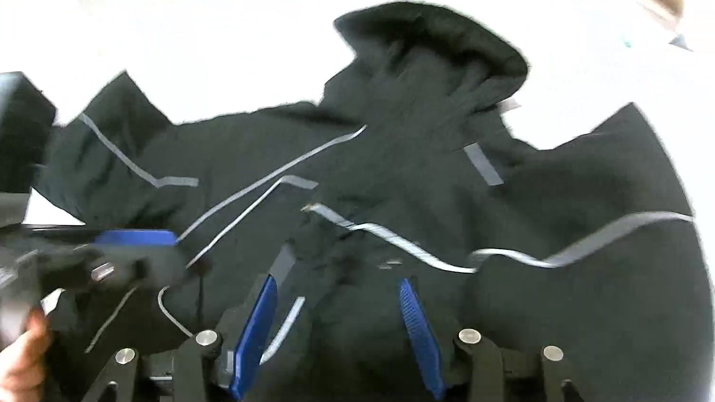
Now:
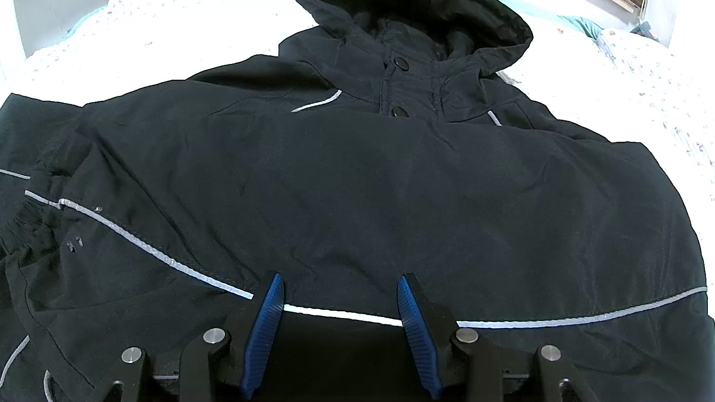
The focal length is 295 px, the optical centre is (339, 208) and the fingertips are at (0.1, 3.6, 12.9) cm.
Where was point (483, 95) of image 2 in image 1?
[472, 129]
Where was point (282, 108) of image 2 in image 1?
[319, 139]
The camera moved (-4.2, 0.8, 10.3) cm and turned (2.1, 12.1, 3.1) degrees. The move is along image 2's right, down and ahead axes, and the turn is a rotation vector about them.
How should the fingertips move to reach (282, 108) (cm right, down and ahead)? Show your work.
Same point in image 1: (319, 139)
Lens distortion: small
With the camera's turn undone = (319, 139) rotated by (-2.1, -12.1, -3.1) degrees = (251, 151)
Shift in y = 151 - 108 = 43 px
Pixels from centre = 151 - 208 = -57 px
Depth = (focal length × move down - pixels from centre × move ahead) / shift = (295 × 0.8 - (-57) × 10.3) / 43 = (236 - (-587.1)) / 43 = 823.1 / 43 = 19.1 cm
Right of the camera ≈ -3.9 cm
Down from the camera ≈ -6.8 cm
From the fingertips = (right, down, depth) - fingertips = (-3.9, -6.8, 19.1) - (0.1, 3.6, 12.9) = (-4.0, -10.4, 6.2) cm
Between the fingers? no
